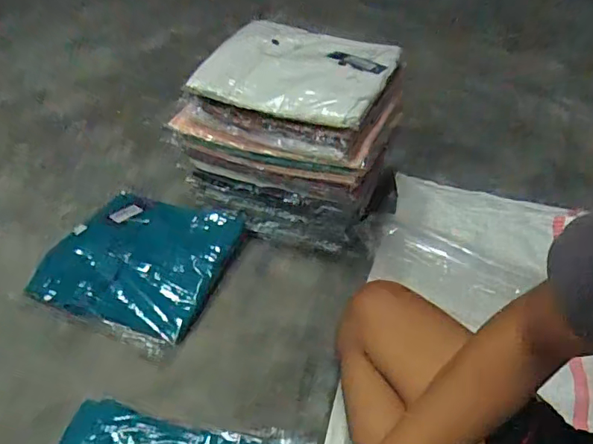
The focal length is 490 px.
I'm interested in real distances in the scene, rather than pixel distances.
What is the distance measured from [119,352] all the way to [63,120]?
2.352ft

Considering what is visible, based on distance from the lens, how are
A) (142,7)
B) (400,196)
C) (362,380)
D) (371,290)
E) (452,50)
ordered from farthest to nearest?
(142,7) > (452,50) > (400,196) > (371,290) > (362,380)

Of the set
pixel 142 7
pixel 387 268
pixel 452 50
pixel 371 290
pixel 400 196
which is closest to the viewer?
pixel 371 290

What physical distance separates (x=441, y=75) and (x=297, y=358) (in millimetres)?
940

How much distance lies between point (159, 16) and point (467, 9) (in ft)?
2.861

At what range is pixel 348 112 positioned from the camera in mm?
672

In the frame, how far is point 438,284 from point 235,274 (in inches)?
12.95

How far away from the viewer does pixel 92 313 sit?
72.7 centimetres

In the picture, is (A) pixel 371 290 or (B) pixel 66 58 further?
(B) pixel 66 58

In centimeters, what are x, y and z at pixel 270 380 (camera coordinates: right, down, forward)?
(-3.5, 21.6, 67.3)

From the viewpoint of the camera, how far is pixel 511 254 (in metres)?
0.840

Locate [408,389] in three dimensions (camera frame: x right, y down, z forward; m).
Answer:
(0.128, 0.192, 0.552)

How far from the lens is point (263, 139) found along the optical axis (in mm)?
731

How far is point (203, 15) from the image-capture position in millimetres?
1377

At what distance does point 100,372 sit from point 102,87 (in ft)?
2.556

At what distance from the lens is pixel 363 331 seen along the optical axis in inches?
23.96

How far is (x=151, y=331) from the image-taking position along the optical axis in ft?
2.348

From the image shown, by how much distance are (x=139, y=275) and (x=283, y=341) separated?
0.245 m

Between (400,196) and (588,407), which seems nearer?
(588,407)

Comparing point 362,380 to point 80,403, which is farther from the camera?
point 80,403

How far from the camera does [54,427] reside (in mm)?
634

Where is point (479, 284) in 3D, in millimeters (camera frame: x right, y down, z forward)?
(299, 103, 784)

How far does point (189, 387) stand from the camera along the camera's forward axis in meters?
0.661
